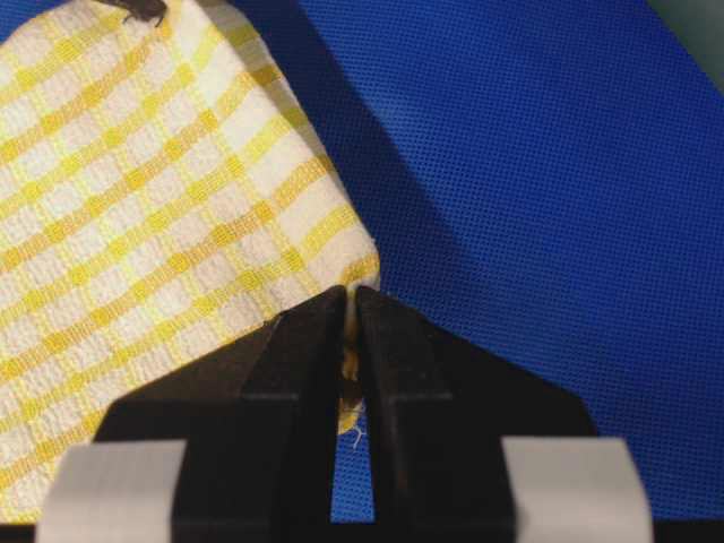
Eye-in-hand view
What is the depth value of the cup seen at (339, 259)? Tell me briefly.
I can't find the cup in this picture.
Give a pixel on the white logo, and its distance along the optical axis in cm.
I can't find the white logo in this picture.
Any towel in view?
yes
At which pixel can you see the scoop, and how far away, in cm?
The camera can't see the scoop from here.
